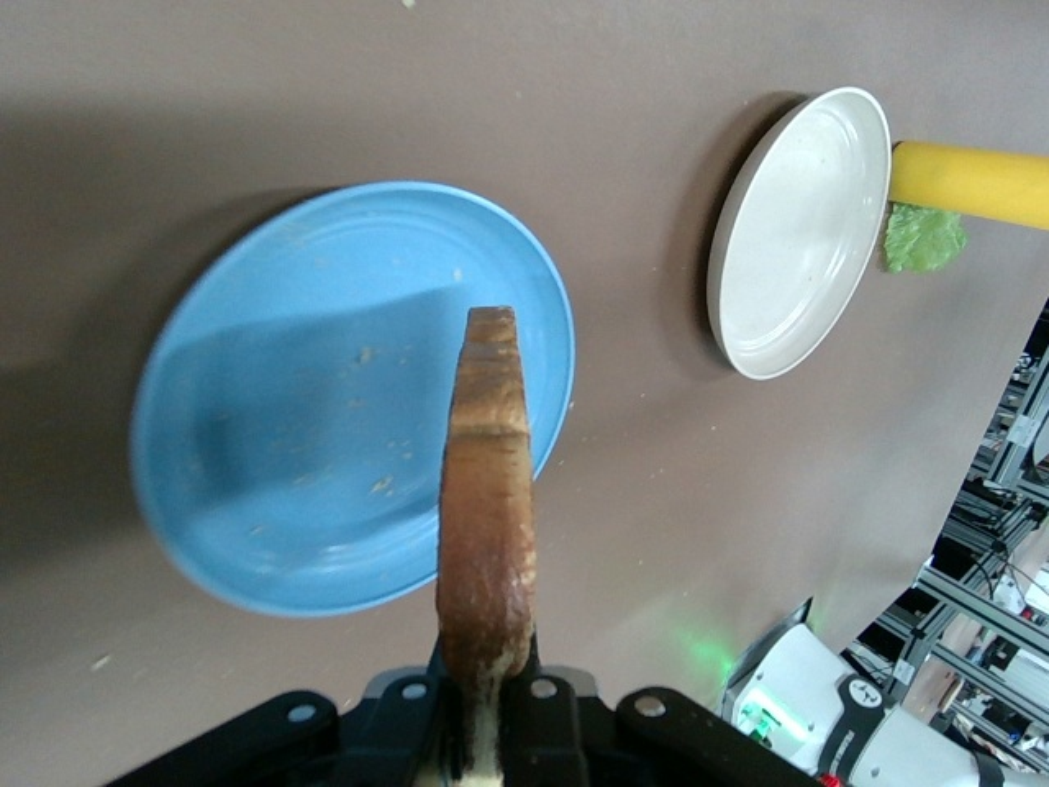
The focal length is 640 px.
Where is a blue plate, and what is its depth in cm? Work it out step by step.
Location: (295, 443)
Edge pixels: (175, 566), (522, 224)
Size in the image = √((522 - 175)² + (566 - 224)²) = 487 px
Physical size ≈ 19.2 cm
Depth = focal length × physical size / size in the image = 640 × 19.2 / 487 = 25.2 cm
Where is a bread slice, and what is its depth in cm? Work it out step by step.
Location: (487, 540)
Edge pixels: (438, 546), (535, 546)
Size in the image = 535 - 438 = 97 px
Physical size ≈ 1.7 cm
Depth = focal length × physical size / size in the image = 640 × 1.7 / 97 = 11.2 cm
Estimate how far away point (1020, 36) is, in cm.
57.0
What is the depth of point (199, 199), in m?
0.21
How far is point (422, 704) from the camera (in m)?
0.11
